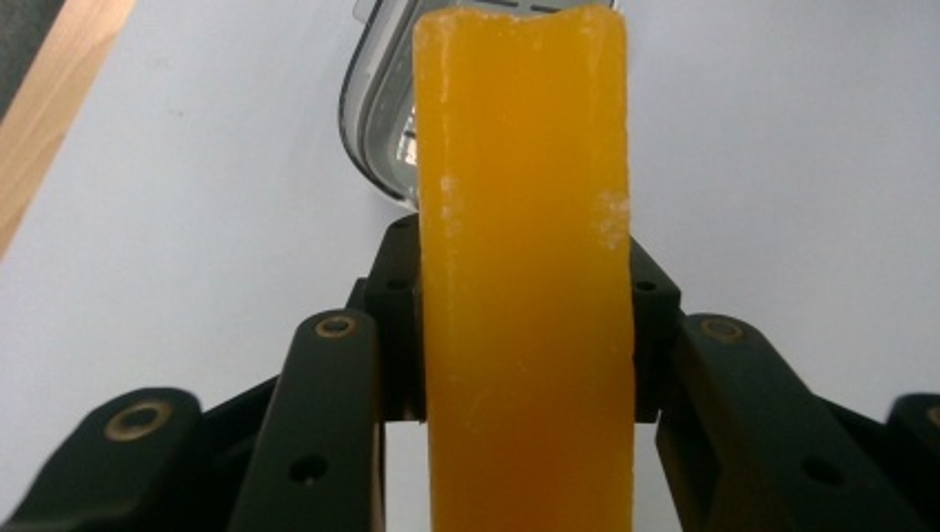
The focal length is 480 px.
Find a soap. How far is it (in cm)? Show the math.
Location: (519, 78)
Edges: (421, 273), (629, 268)
Size in the image = sqrt((629 - 421)^2 + (273 - 268)^2) = 208 px
Physical size ≈ 3.3 cm
Depth = focal length * physical size / size in the image = 480 * 3.3 / 208 = 7.6 cm
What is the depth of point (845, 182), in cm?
21.6
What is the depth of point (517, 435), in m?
0.075
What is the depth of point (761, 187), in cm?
21.9
